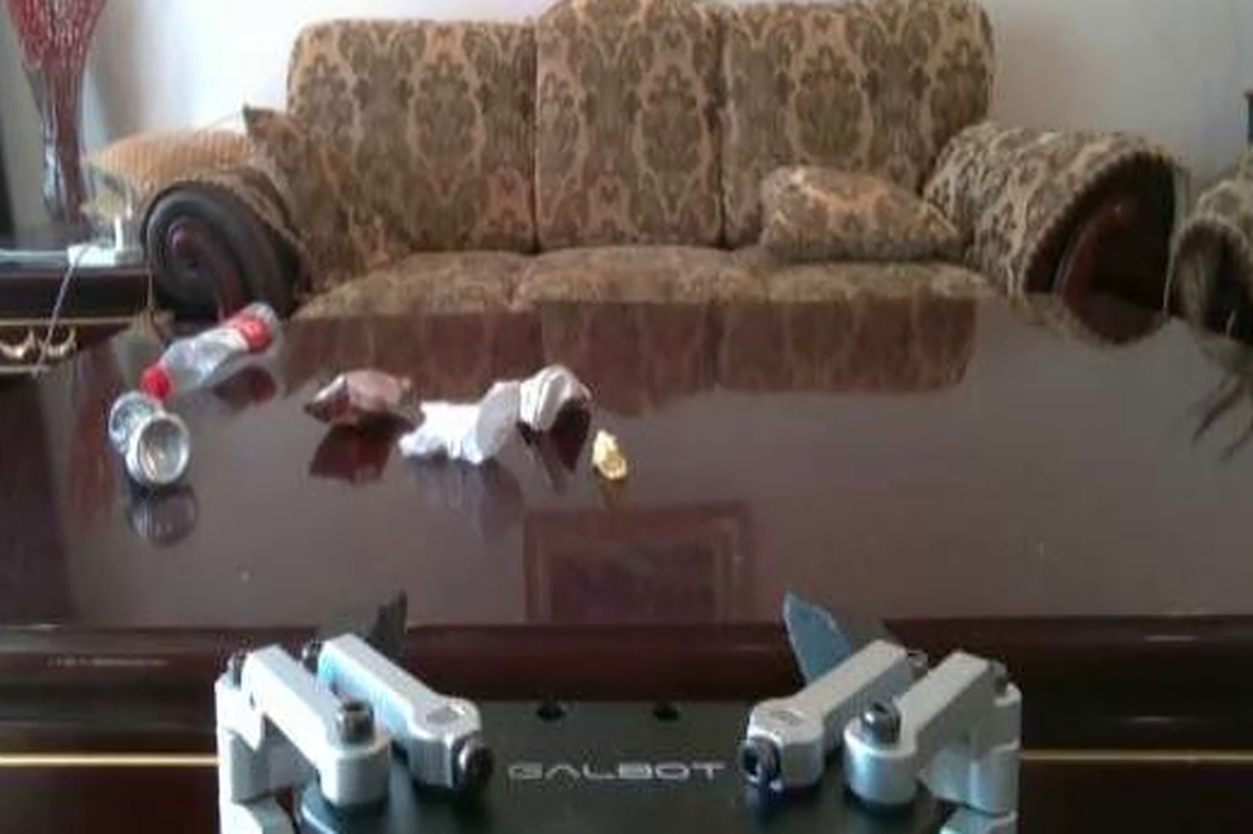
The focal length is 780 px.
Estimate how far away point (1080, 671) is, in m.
0.529
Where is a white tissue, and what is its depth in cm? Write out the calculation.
Position in the image: (471, 435)
Edge pixels: (400, 449), (589, 393)
Span in pixels = √((589 - 400)² + (449 - 393)²) = 197 px
Physical span ≈ 20.5 cm
Distance = focal length × physical span / span in pixels = 780 × 20.5 / 197 = 81.2 cm
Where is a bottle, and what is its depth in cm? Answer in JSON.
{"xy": [201, 357], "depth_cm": 100.0}
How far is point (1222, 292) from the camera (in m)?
1.494
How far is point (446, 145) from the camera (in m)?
2.261
